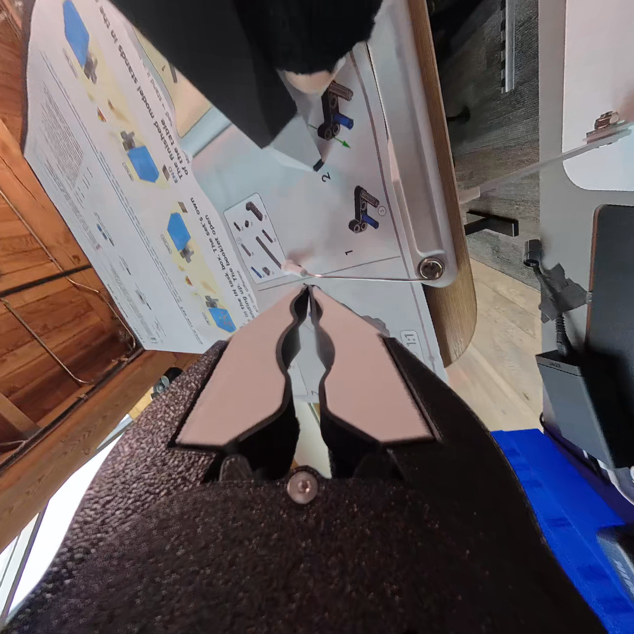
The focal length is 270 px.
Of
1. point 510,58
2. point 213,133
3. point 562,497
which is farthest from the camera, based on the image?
point 510,58

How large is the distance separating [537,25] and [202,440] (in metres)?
1.635

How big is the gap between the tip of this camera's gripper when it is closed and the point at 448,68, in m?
2.166

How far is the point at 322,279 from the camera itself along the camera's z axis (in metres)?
0.168

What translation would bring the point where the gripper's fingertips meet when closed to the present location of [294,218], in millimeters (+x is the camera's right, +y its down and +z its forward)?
(-13, -43, 4)

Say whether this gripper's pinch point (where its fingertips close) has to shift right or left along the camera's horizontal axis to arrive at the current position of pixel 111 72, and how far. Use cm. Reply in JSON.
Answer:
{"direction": "left", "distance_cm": 13.4}

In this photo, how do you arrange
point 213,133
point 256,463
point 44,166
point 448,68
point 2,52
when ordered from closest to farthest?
point 256,463, point 213,133, point 44,166, point 448,68, point 2,52

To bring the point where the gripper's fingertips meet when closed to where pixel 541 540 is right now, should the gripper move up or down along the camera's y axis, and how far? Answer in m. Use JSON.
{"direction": "down", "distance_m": 0.055}

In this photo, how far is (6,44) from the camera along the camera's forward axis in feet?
7.891

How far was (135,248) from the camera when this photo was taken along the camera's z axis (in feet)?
0.877

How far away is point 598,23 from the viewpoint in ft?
0.557

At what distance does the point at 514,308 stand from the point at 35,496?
298.5 centimetres

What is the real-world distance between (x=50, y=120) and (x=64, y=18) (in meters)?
0.104

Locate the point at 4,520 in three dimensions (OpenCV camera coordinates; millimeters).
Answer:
(-1547, 1008, 1316)

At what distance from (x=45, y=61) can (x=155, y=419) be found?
298 millimetres

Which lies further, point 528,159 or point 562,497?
point 528,159

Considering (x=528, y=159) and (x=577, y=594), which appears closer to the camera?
(x=577, y=594)

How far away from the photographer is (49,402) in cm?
209.9

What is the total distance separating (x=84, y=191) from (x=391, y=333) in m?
0.332

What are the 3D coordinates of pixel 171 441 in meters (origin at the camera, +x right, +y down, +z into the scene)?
(-0.035, 0.030, 0.063)

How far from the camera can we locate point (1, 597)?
2.230m

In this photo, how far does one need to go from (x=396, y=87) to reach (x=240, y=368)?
113 millimetres

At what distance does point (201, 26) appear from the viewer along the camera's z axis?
0.138 ft

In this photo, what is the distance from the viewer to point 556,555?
284 millimetres

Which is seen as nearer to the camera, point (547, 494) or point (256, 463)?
point (256, 463)

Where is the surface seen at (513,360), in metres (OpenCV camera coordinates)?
(1.413, 0.310, 1.914)

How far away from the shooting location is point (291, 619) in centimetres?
3.7
